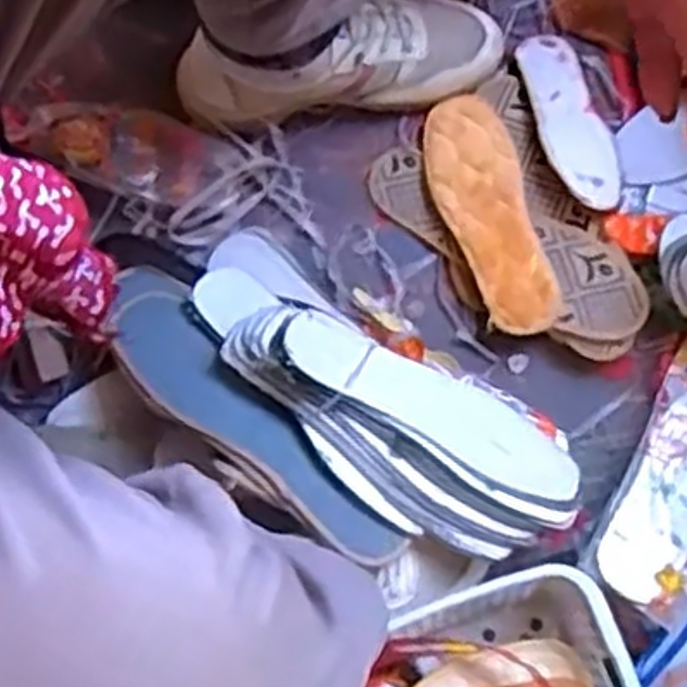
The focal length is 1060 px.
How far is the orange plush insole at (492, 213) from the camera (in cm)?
78.2
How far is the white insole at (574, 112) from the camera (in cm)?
79.6
